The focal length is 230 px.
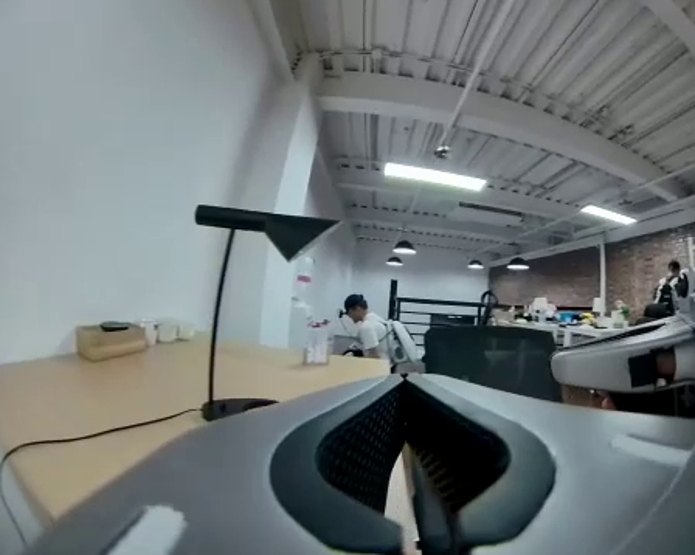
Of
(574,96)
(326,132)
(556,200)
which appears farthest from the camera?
(556,200)

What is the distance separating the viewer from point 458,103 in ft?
4.58

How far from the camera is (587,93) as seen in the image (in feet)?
3.41

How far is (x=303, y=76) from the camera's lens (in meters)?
1.47

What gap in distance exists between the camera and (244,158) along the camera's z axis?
1.40 m

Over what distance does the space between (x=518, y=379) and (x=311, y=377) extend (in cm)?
69.6

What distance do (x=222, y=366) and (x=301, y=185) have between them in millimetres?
1447

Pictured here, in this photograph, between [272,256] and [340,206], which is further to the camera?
[340,206]

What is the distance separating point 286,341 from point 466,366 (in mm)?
1471

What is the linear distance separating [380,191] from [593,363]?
4.14 m

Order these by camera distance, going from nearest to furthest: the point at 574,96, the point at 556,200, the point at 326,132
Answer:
the point at 574,96 < the point at 326,132 < the point at 556,200

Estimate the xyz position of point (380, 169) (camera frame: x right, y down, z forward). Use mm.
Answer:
(485, -1713, 3457)

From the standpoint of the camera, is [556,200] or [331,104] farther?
[556,200]

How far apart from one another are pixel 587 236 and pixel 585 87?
377.3cm

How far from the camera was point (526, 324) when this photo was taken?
2.39 metres

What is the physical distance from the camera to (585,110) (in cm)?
121.5

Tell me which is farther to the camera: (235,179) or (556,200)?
(556,200)

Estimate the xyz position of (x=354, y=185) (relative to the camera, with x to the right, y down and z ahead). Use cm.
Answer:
(7.8, -145.5, 354.4)

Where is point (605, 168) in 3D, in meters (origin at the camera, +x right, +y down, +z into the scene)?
(2.799, -1.218, 1.447)

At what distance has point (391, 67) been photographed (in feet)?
5.12

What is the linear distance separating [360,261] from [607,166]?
14.413 feet

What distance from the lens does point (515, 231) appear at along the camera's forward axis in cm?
391.0

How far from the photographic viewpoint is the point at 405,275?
4.76 metres
